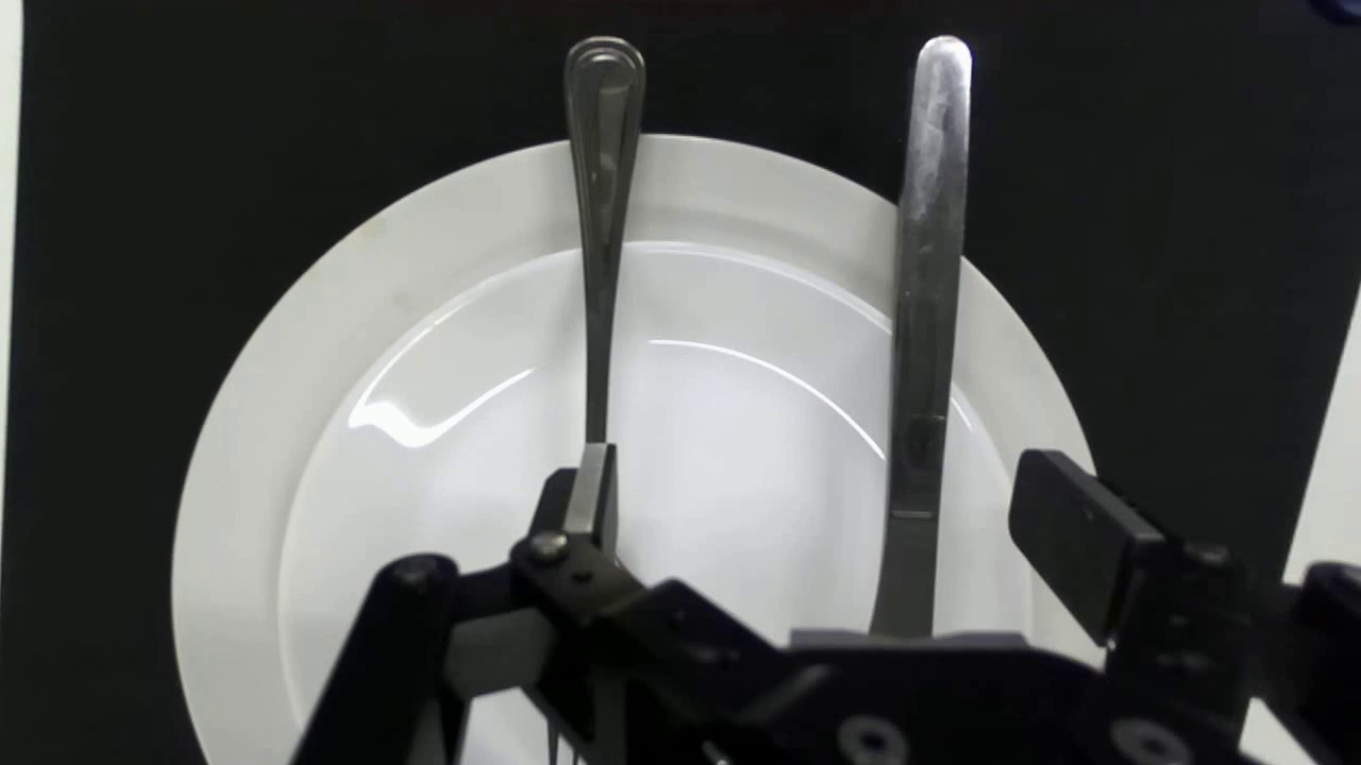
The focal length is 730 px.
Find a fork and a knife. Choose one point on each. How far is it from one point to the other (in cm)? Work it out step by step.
Fork: at (603, 213), depth ≈ 18.1 cm
Knife: at (927, 329), depth ≈ 17.7 cm
Gap across the image ≈ 8.5 cm
Depth gap = 18.1 - 17.7 = 0.4 cm
Total distance = sqrt(gap across the image^2 + depth gap^2) = sqrt(8.5^2 + 0.4^2) = 8.5 cm
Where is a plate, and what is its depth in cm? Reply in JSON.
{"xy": [229, 531], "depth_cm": 18.9}
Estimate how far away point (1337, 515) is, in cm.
20.9
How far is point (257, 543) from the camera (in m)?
0.19
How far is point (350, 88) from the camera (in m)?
0.20
